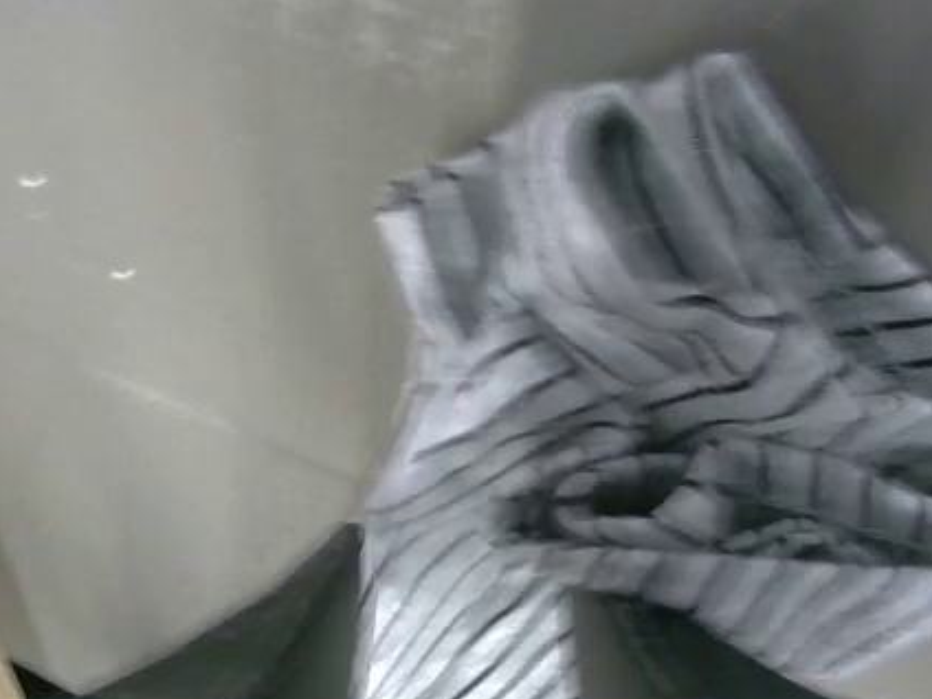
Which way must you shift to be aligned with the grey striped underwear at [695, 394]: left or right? From the hand's current position, the grey striped underwear at [695, 394] is to the right.
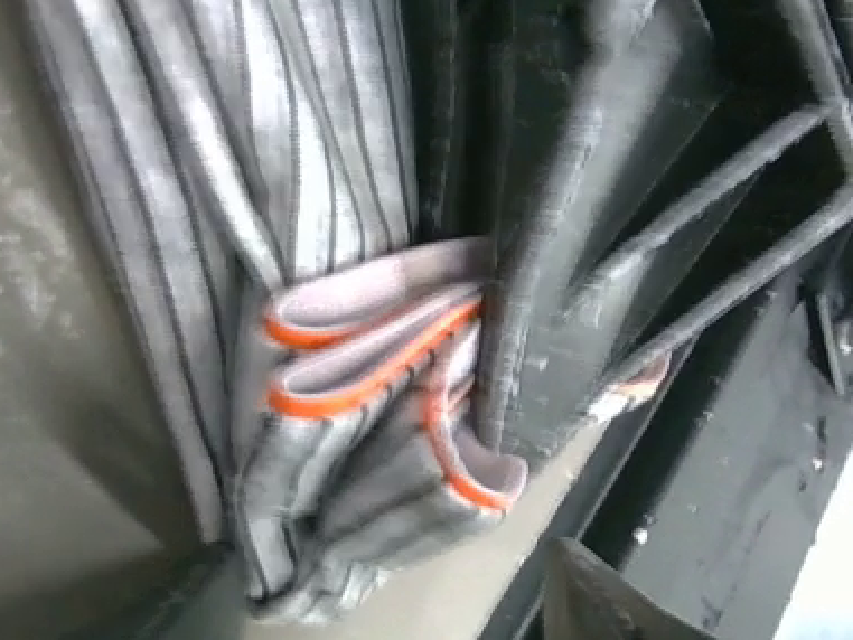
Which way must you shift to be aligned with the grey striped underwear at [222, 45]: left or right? From the hand's current position, the grey striped underwear at [222, 45] is to the left.
